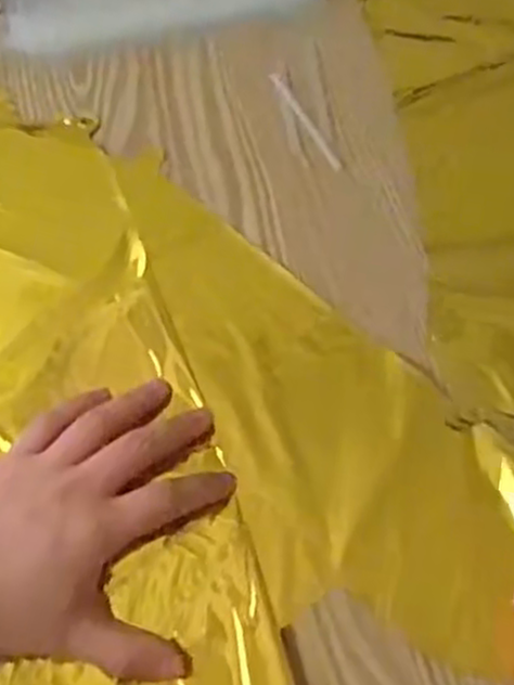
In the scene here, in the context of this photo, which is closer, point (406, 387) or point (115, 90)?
point (406, 387)

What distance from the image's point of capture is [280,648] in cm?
37.5

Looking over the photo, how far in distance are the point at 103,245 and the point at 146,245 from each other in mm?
25

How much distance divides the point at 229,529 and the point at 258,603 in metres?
0.036

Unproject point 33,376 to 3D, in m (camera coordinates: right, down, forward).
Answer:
(-0.117, 0.017, 0.424)

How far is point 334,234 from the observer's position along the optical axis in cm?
45.9

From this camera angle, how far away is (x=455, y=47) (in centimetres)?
51.7

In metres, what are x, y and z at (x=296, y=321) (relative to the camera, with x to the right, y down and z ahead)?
(0.021, -0.012, 0.432)

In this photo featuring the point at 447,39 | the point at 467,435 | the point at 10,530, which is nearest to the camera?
the point at 10,530

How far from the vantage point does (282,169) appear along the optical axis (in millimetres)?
475

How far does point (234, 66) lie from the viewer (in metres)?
0.503

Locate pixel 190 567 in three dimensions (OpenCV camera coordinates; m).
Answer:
(-0.031, 0.104, 0.385)

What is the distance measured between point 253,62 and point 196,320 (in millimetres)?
187

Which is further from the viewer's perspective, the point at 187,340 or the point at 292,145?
the point at 292,145

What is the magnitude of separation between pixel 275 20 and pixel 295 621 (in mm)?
372

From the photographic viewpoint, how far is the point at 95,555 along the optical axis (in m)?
0.360

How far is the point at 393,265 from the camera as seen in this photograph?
0.451 meters

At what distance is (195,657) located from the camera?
372mm

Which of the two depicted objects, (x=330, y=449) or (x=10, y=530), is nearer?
(x=10, y=530)

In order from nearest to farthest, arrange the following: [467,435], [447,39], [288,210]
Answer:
1. [467,435]
2. [288,210]
3. [447,39]

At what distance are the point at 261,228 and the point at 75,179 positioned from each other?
0.374ft

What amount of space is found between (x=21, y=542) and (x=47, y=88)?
0.289 meters

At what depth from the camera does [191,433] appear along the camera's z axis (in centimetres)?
40.9
